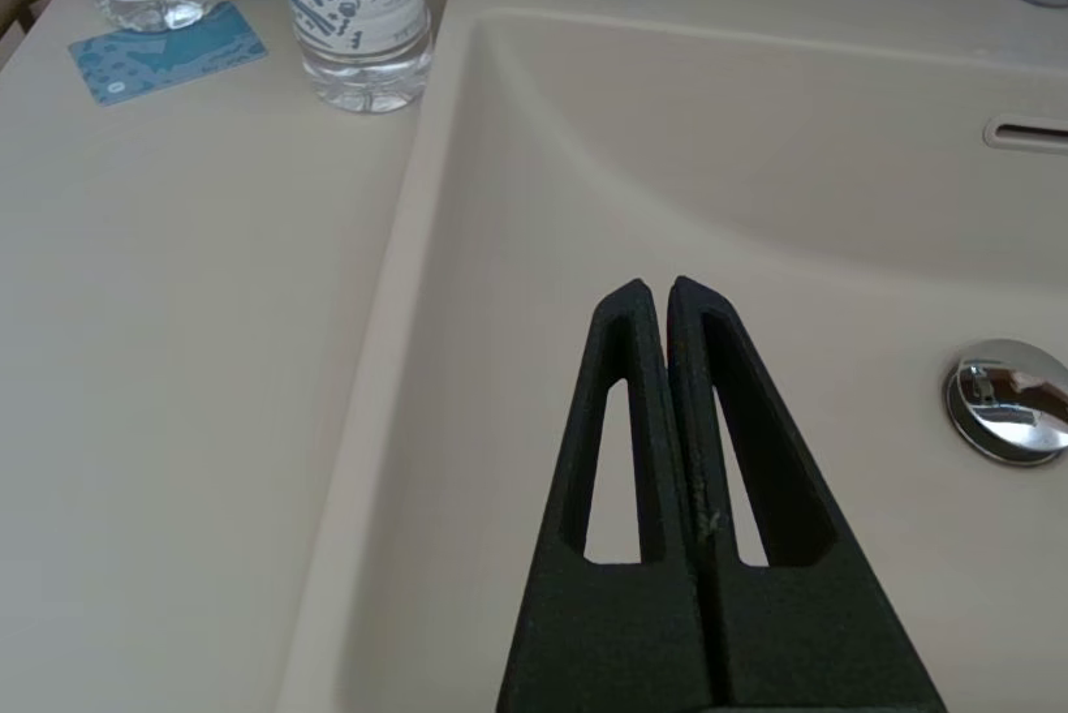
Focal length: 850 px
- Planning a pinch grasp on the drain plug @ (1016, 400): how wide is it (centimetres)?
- It's about 6.7 centimetres across.
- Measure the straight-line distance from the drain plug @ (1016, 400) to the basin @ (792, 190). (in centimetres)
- approx 15.7 centimetres
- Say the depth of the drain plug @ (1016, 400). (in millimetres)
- About 425 millimetres.
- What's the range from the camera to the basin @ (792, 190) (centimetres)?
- 45.0 centimetres.
